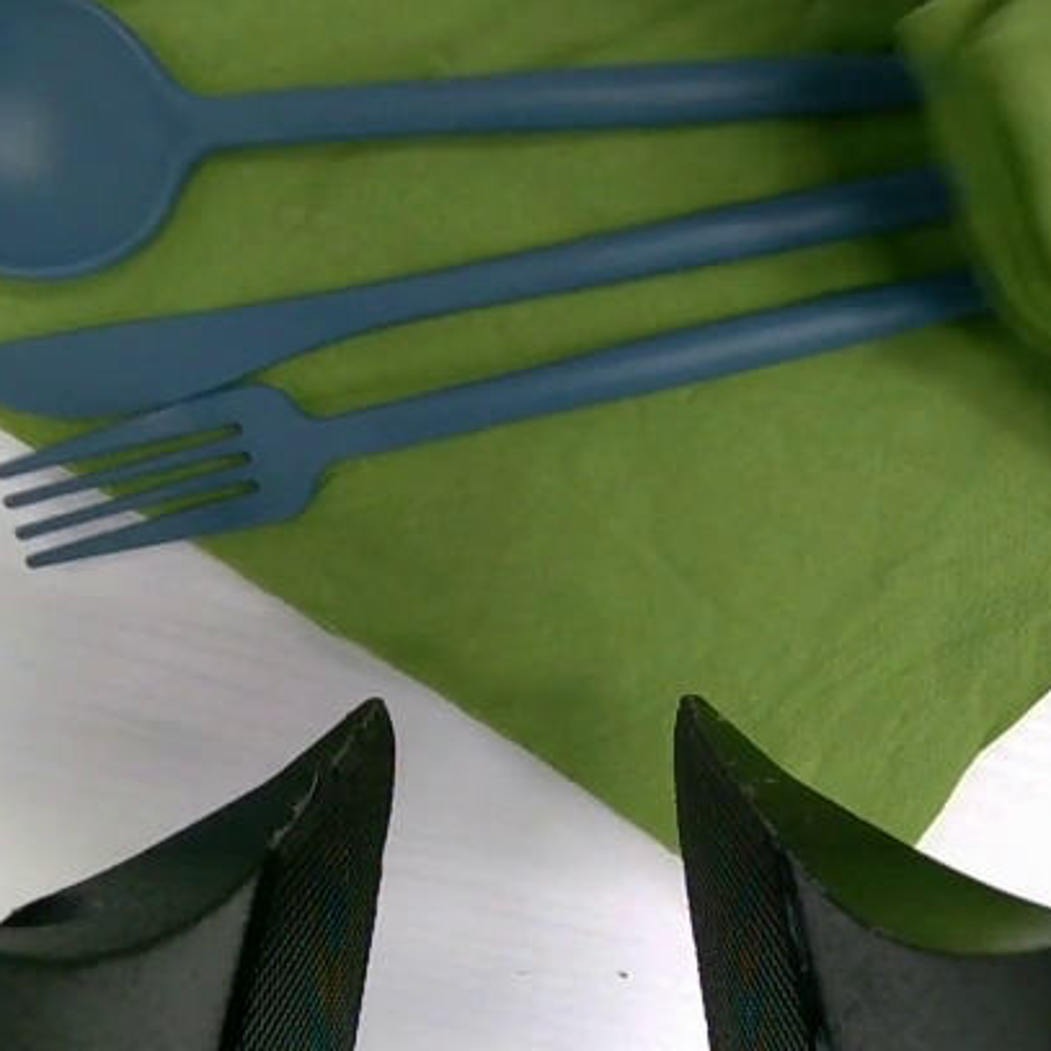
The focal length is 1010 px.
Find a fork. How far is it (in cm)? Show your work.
Location: (249, 455)
Edge pixels: (6, 501), (884, 337)
Apparent size = √((884 − 6)² + (501 − 337)²) = 893 px
Actual size ≈ 14.7 cm
Distance from the camera = focal length × actual size ÷ apparent size = 1010 × 14.7 ÷ 893 = 16.6 cm
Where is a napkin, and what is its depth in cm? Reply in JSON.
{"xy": [868, 546], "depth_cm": 16.7}
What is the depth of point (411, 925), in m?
0.193
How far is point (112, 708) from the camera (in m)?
0.181
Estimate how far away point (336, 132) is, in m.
0.149
